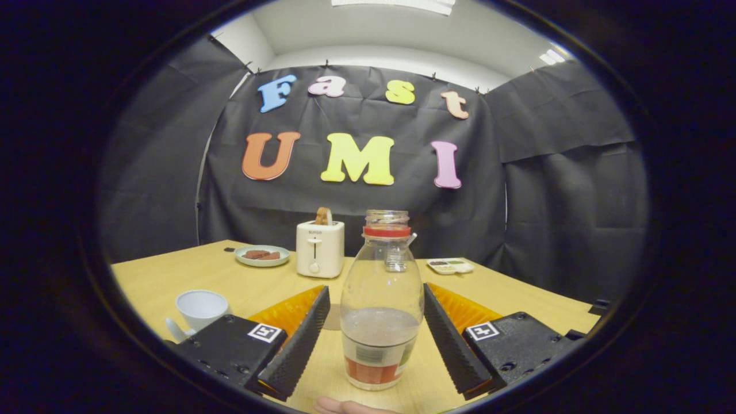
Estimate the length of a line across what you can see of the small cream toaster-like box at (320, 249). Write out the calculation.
Physical size ≈ 12.2 cm
Edges: (295, 248), (344, 250)
Size in the image = √((344 - 295)² + (250 - 248)²) = 49 px
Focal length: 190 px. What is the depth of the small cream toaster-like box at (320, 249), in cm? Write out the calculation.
Distance from the camera = focal length × physical size / size in the image = 190 × 12.2 / 49 = 47.3 cm
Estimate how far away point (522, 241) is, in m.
0.830
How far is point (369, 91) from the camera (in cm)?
90.0
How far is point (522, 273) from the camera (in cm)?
77.5
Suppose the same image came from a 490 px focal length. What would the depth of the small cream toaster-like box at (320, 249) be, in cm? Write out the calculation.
Distance from the camera = focal length × physical size / size in the image = 490 × 12.2 / 49 = 122.0 cm
